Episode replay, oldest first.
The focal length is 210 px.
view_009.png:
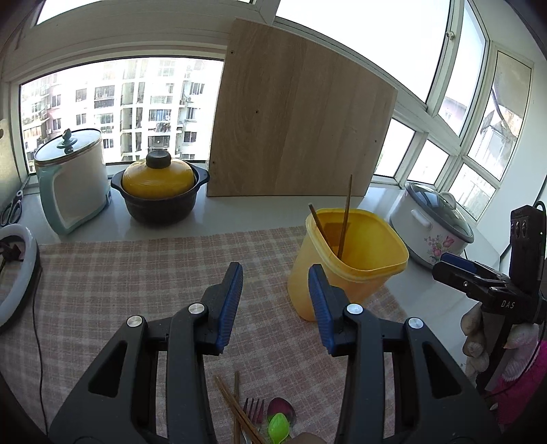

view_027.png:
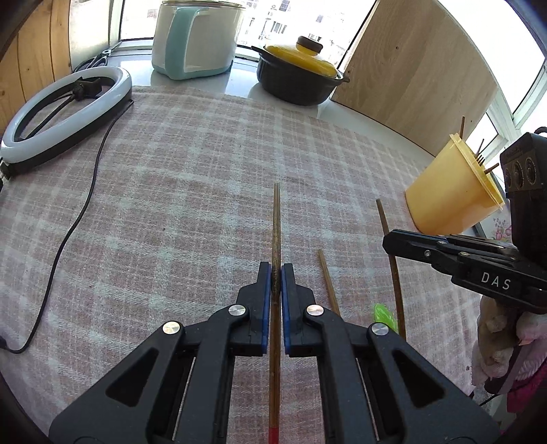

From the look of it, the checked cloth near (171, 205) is 6.6 inches from the camera.
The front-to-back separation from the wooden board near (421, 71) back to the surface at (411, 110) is 3.7 inches.
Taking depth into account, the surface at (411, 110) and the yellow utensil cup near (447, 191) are 14.2 inches apart.
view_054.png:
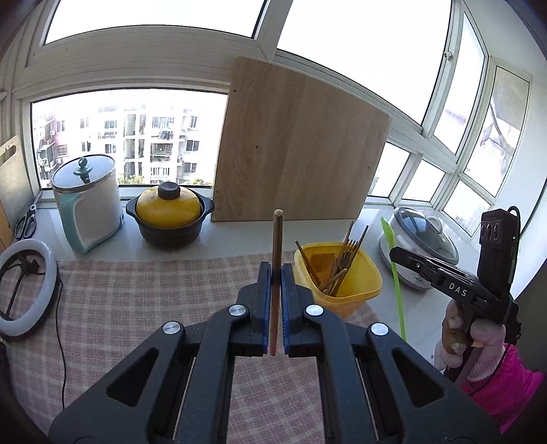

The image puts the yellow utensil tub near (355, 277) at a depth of 14.4 inches.
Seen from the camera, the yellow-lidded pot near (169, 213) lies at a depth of 15.0 inches.
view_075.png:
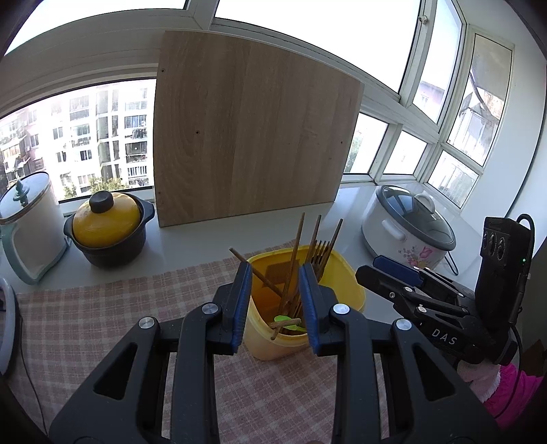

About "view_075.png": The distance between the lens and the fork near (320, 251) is 11.2 inches.
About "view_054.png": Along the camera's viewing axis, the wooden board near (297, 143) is 20.5 inches out.
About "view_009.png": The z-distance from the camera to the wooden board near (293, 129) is 18.7 inches.
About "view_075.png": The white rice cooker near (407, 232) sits 15.6 inches from the camera.
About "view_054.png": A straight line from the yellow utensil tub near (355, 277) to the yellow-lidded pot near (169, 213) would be 14.9 inches long.
